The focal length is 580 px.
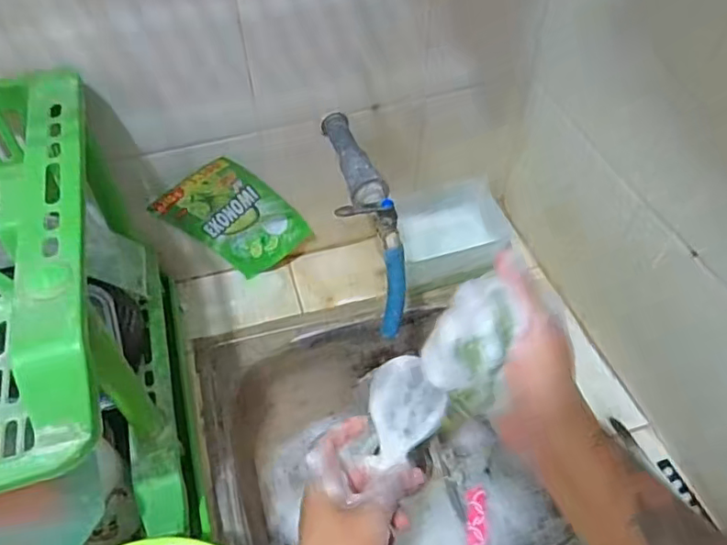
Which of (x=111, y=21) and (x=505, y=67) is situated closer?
(x=111, y=21)

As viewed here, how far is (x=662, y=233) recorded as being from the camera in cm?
57.3

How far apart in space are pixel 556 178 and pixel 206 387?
1.654 feet

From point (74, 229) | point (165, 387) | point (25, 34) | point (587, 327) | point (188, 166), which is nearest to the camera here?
point (74, 229)

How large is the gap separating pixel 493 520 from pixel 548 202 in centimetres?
40.1

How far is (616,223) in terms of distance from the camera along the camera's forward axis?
0.638m

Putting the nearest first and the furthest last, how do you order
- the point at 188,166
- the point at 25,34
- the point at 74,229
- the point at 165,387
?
1. the point at 74,229
2. the point at 25,34
3. the point at 165,387
4. the point at 188,166

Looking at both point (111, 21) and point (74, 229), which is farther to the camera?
point (111, 21)

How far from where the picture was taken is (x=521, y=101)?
758 millimetres

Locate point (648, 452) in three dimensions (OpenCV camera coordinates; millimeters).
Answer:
(318, 201, 648)

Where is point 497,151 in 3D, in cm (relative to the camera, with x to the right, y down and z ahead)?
(18.5, -16.6, 79.9)

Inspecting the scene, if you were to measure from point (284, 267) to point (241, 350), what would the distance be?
145mm

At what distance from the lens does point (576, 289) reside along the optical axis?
0.740 meters

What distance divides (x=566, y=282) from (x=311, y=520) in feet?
1.628

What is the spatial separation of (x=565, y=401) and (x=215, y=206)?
49.2 centimetres

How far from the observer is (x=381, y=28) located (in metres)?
0.619

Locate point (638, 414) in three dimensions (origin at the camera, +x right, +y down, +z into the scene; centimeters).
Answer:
(31.3, 16.2, 66.3)

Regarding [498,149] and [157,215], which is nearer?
[157,215]

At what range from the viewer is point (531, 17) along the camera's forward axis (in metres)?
0.690

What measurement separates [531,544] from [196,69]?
2.102 feet

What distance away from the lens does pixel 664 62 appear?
52.4cm

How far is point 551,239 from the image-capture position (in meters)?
0.762

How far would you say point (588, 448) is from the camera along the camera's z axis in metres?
0.370
